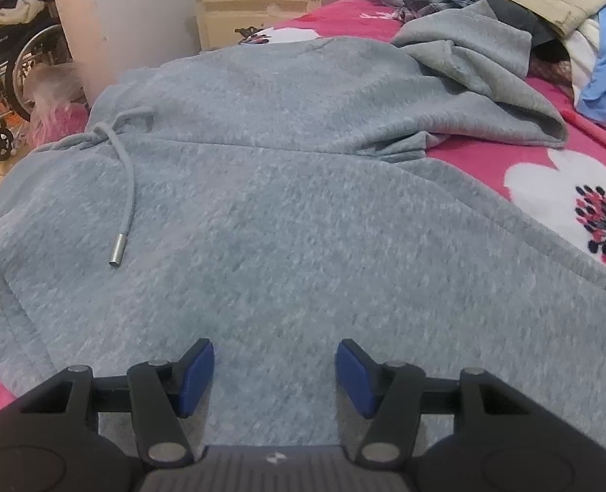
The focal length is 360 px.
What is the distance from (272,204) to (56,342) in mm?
138

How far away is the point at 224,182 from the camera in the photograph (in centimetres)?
21.5

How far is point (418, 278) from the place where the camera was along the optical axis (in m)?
0.18

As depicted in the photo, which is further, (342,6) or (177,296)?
(342,6)

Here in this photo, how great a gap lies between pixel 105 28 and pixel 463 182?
4.358ft

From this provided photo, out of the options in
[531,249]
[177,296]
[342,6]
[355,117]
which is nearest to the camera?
[177,296]

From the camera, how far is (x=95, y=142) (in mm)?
250

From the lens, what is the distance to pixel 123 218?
194 mm

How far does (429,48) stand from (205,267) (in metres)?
0.35

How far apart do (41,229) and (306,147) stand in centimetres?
17.5

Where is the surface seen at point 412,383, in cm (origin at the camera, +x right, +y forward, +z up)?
(2.9, 8.7, -3.5)

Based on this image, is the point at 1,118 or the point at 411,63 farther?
the point at 1,118

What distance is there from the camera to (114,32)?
102.9 cm

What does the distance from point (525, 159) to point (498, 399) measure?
10.70 inches

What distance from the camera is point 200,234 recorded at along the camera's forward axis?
0.606 feet

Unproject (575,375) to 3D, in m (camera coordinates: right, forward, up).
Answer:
(0.147, 0.144, -0.066)

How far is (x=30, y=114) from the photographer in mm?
1124

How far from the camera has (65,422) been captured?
0.187ft

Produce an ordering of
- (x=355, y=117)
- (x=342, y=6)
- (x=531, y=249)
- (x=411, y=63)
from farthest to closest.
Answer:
1. (x=342, y=6)
2. (x=411, y=63)
3. (x=355, y=117)
4. (x=531, y=249)

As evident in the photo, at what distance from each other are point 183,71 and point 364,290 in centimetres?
27.7

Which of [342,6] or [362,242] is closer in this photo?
[362,242]

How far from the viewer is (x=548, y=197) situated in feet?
0.79

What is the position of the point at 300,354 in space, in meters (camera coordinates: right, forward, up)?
(-0.001, 0.156, -0.048)
